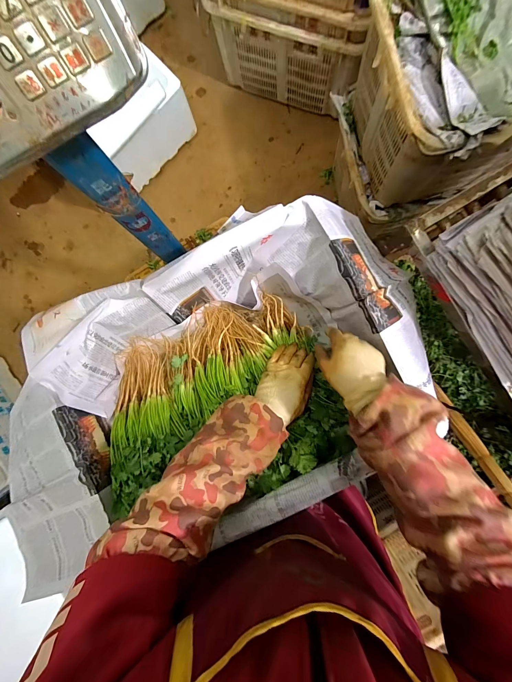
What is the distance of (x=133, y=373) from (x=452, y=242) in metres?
0.621

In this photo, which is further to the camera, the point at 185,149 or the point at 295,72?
the point at 185,149

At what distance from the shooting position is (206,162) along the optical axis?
1395 mm

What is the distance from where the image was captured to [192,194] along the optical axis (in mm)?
1371

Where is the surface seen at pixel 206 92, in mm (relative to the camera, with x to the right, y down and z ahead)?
(-261, -1306, 1445)

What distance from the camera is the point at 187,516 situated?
318 millimetres

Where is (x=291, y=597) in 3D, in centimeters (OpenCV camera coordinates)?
(2.9, 21.3, 22.8)

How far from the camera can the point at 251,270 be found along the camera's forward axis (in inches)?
20.68

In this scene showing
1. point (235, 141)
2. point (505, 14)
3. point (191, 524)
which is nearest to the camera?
point (191, 524)

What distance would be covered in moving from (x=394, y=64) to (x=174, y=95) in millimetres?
900

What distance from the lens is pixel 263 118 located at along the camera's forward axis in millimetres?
1416

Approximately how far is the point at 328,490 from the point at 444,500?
0.176 m

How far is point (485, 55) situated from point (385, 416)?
93.7 centimetres

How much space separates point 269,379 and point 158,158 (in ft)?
4.338

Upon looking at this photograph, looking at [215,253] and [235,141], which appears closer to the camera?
[215,253]

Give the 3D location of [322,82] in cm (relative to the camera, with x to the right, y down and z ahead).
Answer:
(28.3, -110.7, 117.4)

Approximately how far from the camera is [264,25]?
1.051 meters

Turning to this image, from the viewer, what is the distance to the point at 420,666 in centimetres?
20.2

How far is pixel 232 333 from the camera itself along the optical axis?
0.551 metres

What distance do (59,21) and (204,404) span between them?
45.7 centimetres

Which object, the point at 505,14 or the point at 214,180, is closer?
the point at 505,14

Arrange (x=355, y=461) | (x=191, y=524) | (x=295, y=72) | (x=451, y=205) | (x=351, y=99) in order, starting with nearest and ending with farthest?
(x=191, y=524), (x=355, y=461), (x=451, y=205), (x=351, y=99), (x=295, y=72)

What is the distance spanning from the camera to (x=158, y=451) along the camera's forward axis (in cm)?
47.4
